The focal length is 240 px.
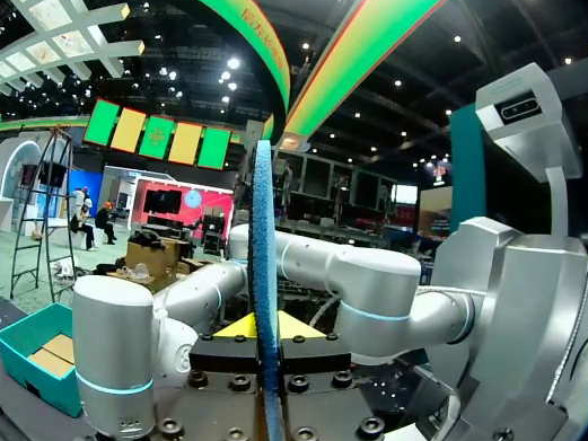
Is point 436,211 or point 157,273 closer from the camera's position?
point 157,273

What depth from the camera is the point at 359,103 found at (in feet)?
19.040

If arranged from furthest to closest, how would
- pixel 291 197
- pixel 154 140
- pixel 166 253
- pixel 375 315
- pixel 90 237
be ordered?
1. pixel 154 140
2. pixel 90 237
3. pixel 166 253
4. pixel 291 197
5. pixel 375 315

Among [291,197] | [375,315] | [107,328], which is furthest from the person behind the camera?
[291,197]

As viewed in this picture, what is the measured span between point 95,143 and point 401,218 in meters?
9.812

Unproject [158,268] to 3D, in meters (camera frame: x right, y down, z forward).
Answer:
(-1.739, 0.623, 2.686)

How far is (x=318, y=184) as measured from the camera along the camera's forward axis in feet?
8.140

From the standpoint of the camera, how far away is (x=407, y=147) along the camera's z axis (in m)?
6.964

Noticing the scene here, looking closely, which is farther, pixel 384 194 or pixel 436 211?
pixel 436 211

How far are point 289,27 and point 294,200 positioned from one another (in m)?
4.033

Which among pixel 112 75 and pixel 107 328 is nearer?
pixel 107 328

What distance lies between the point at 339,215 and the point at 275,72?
3514 millimetres

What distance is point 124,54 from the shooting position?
3411 millimetres

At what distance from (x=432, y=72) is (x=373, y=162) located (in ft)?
12.144

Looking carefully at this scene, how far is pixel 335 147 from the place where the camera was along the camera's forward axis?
728.7 cm

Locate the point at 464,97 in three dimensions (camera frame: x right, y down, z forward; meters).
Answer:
(4.413, -3.150, 4.349)

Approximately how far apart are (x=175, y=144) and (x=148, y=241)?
477.6 centimetres

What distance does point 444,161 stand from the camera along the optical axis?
6537 mm

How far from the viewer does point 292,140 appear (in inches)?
256.39

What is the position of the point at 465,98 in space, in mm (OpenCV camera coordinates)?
(4470, -3141, 4372)

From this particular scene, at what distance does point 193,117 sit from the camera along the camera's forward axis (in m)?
6.566

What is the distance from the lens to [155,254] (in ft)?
8.722

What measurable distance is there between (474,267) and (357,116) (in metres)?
6.899
